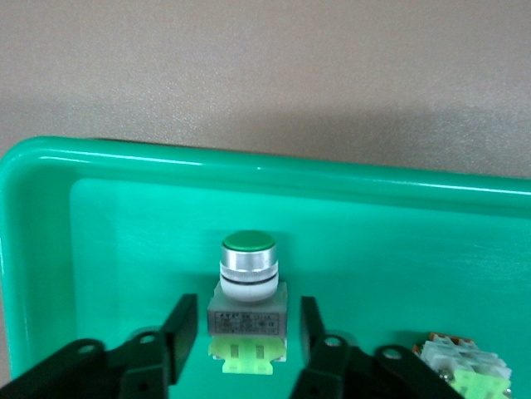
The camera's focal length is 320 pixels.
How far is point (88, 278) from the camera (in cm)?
17.4
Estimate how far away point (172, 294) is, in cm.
17.5
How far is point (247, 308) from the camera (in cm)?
14.2
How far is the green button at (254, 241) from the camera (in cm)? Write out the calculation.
True size: about 2.3 cm
Opposite edges: (223, 241), (274, 241)
Apparent size = 274 - 223 = 51 px
Distance = focal length * true size / apparent size = 320 * 2.3 / 51 = 14.4 cm
